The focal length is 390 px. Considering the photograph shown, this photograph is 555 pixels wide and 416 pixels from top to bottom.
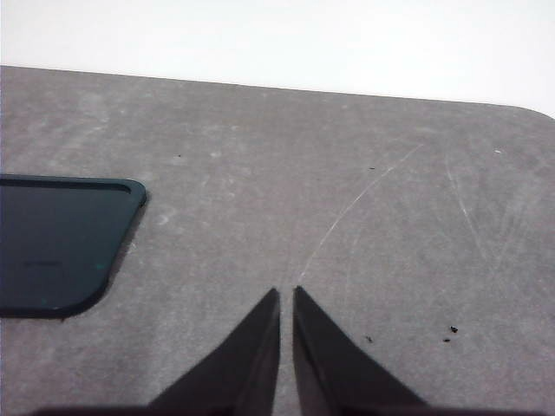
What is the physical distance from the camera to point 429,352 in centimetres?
25.1

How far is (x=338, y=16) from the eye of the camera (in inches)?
24.99

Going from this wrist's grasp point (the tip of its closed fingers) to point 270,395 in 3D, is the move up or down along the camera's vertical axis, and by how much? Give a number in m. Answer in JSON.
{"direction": "down", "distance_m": 0.019}

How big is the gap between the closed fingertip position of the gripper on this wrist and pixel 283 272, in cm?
17.8

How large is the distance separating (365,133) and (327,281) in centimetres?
31.2

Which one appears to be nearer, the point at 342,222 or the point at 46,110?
the point at 342,222

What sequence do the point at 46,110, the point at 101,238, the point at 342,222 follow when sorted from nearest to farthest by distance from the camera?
the point at 101,238 < the point at 342,222 < the point at 46,110

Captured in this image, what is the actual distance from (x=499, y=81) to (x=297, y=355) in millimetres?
745

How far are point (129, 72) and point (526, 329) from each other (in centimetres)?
66.6

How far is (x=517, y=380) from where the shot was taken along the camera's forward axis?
0.239 metres

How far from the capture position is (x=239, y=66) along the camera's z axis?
0.670m

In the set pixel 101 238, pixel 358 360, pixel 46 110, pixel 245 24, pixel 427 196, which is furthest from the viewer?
pixel 245 24

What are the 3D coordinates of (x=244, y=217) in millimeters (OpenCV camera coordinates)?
(-37, 9, 357)

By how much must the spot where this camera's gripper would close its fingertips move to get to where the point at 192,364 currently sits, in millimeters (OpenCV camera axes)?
(-55, 62, 106)

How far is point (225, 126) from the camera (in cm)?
52.9

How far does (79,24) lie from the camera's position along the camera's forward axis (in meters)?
0.628

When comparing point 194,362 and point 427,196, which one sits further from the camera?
point 427,196

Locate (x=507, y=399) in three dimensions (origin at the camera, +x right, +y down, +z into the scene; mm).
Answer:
(130, 112, 228)

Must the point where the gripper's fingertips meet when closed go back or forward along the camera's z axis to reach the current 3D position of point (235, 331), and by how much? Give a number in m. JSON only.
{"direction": "back", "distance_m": 0.030}

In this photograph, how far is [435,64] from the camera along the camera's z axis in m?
0.679

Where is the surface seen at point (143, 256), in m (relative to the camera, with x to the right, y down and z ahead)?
(-0.109, 0.038, 0.302)

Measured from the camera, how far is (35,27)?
62.7 centimetres

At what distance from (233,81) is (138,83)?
0.157 meters

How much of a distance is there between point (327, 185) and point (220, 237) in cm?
14.1

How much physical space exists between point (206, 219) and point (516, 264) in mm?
270

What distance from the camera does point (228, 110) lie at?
580 mm
